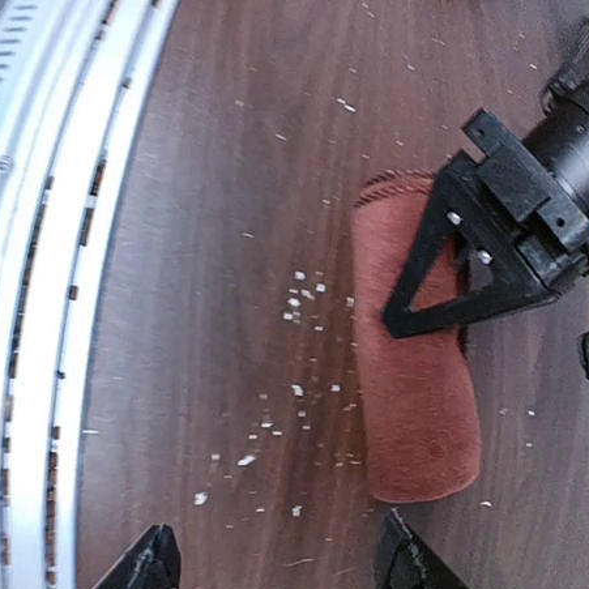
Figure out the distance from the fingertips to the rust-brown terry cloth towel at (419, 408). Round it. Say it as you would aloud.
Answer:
Five inches
